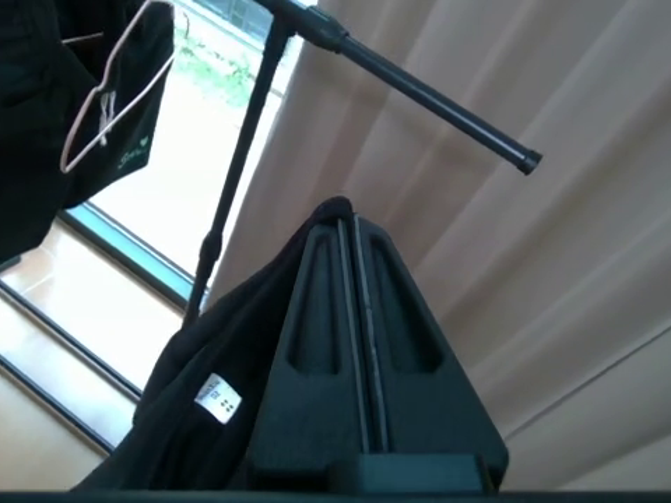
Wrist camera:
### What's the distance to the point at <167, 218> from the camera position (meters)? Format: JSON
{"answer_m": 1.534}

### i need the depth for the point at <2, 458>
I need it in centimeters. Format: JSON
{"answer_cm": 102.8}

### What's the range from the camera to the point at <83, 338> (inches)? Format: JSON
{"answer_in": 50.5}

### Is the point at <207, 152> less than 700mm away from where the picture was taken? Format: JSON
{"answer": false}

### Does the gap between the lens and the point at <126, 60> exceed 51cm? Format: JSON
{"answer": true}

